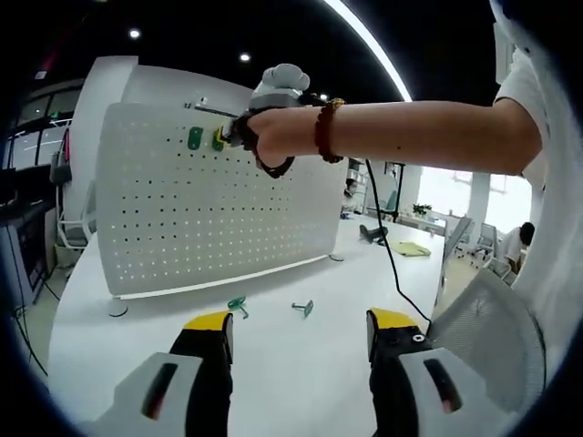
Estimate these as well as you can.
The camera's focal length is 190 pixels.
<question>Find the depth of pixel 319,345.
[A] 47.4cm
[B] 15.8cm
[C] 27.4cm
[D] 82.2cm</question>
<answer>[C]</answer>
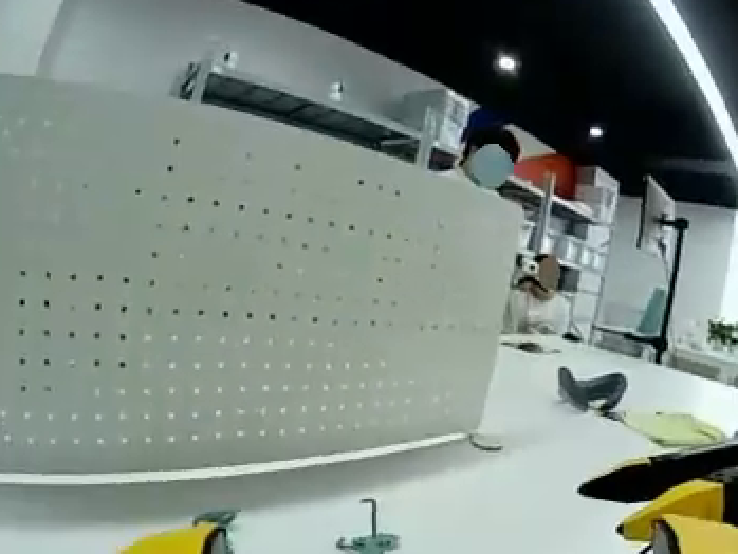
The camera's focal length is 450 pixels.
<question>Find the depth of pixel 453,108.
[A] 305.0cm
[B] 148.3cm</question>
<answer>[A]</answer>
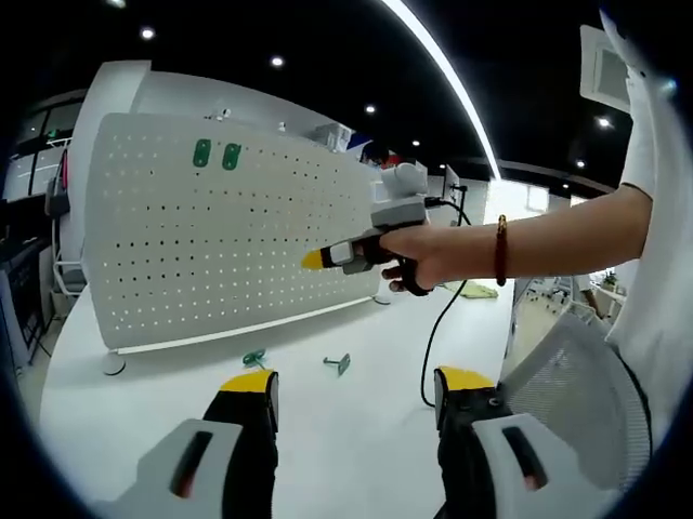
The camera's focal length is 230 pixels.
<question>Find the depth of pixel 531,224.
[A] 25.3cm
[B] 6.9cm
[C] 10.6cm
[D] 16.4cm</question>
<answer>[D]</answer>
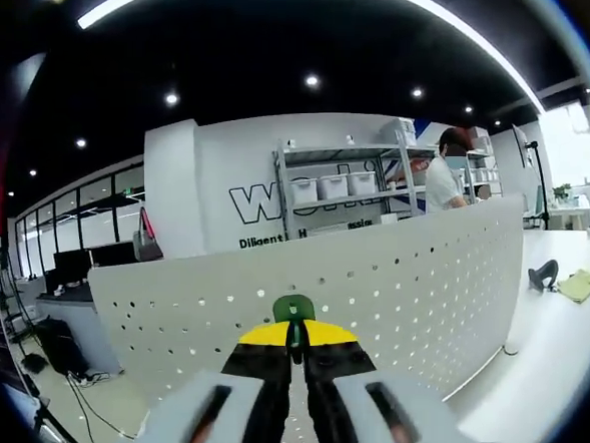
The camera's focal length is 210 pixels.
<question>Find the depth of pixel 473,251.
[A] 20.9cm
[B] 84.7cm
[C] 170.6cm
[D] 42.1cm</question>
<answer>[A]</answer>
